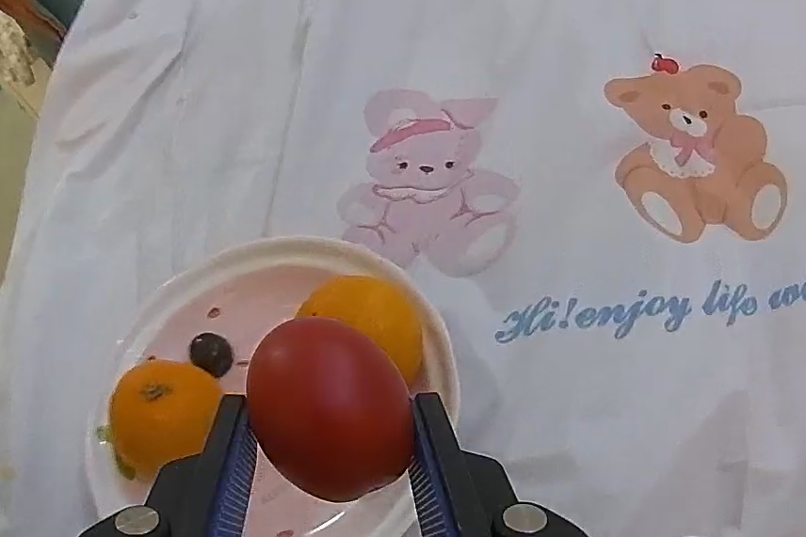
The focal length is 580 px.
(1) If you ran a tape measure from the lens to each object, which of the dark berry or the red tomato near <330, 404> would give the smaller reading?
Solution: The red tomato.
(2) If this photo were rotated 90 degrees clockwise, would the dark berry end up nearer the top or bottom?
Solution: Top.
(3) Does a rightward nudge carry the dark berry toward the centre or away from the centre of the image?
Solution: Toward the centre.
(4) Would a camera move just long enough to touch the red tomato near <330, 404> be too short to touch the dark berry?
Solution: Yes.
